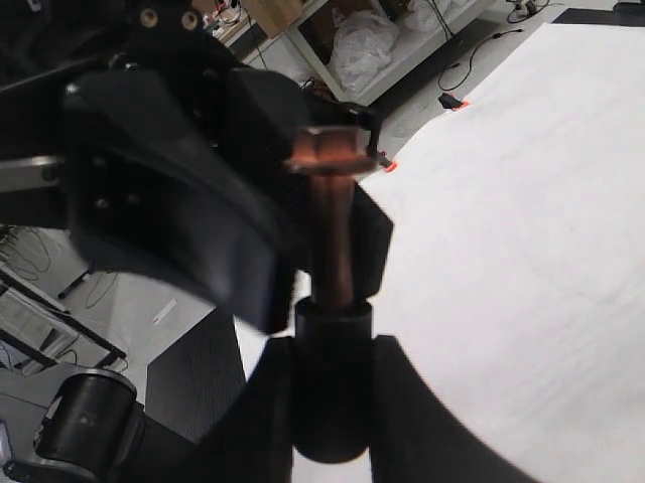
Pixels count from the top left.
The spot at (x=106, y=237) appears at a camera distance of 13.9 centimetres.
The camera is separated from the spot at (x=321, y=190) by 9.6 centimetres.
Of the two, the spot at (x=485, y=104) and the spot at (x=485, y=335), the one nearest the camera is the spot at (x=485, y=335).
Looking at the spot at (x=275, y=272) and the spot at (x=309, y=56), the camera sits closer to the spot at (x=275, y=272).
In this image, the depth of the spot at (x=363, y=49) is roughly 235.4 centimetres.
